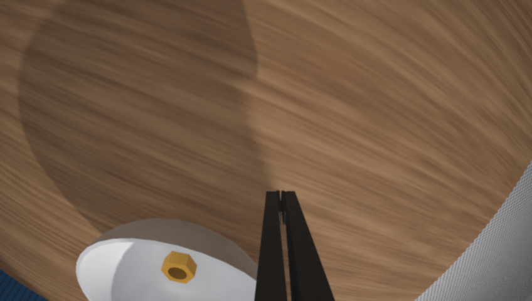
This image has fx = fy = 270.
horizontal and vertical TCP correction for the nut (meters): 0.077 left, then 0.077 down
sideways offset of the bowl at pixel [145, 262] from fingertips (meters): 0.116 left
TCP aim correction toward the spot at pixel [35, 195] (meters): 0.227 left, then 0.031 down
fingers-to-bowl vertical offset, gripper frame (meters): 0.093 down
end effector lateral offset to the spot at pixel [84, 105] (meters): 0.133 left
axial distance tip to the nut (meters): 0.011
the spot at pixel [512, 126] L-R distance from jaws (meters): 0.211 right
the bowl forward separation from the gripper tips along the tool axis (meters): 0.020
